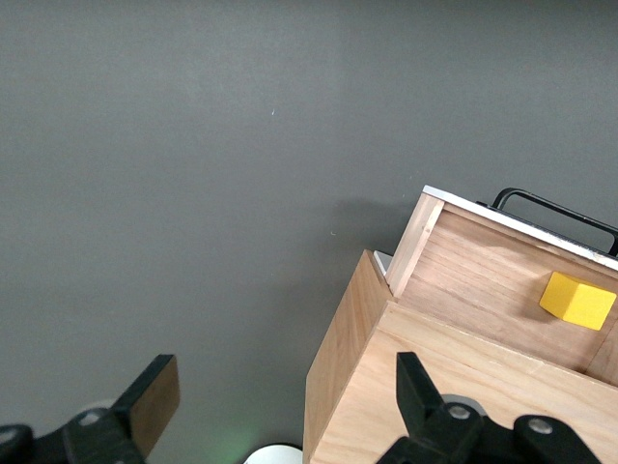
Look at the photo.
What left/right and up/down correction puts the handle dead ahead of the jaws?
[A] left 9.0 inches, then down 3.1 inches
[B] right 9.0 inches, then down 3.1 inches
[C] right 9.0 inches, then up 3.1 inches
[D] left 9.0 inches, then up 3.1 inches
[C]
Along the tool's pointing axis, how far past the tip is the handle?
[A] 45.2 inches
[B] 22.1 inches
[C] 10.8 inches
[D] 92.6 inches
[C]
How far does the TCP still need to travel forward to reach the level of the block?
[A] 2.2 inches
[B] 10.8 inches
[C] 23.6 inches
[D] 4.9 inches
[B]
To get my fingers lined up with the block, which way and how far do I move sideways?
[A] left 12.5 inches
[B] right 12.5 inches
[B]
